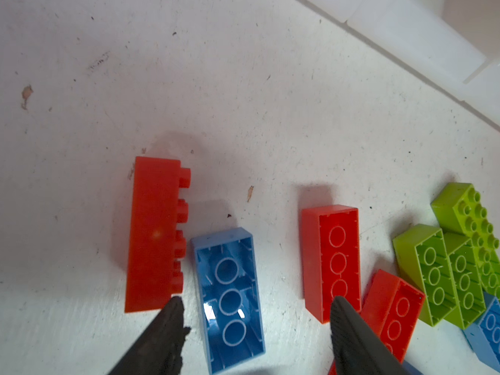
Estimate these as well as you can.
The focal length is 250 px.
Q1. To get the green brick at pixel (x=422, y=258) sliding toward the blue lego at pixel (x=223, y=251), which side of it do I hit, left or right, camera view?
A1. right

Q2. If the arm picks up the blue lego at pixel (x=223, y=251) and sets it down on the green brick at pixel (x=422, y=258), is its sideways motion in the image leftward?
A2. no

